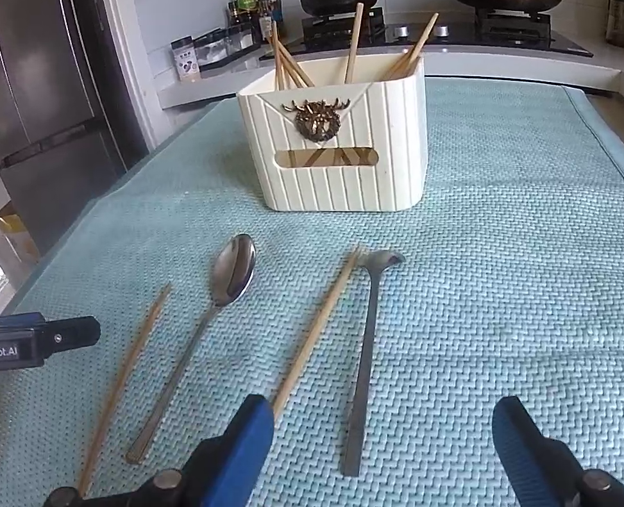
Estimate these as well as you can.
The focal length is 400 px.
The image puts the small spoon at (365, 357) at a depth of 238 mm.
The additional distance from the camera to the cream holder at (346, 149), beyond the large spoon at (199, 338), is 46 mm.
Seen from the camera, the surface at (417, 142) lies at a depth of 331 mm.
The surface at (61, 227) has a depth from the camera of 1321 mm.
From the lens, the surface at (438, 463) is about 178 mm away.
